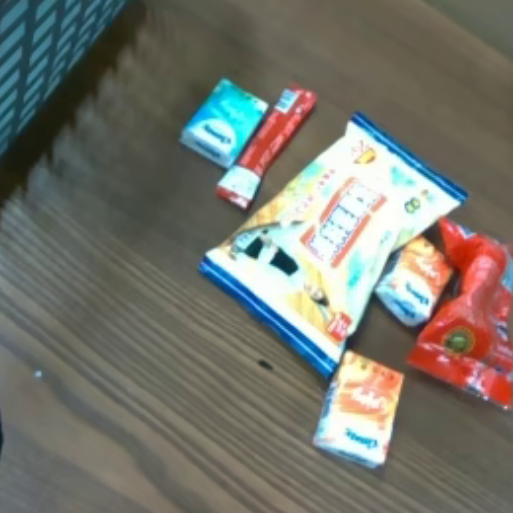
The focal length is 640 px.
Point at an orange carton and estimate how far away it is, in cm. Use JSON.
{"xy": [364, 395], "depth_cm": 50.0}
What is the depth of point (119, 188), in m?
0.539
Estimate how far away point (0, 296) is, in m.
0.463
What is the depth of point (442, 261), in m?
0.589
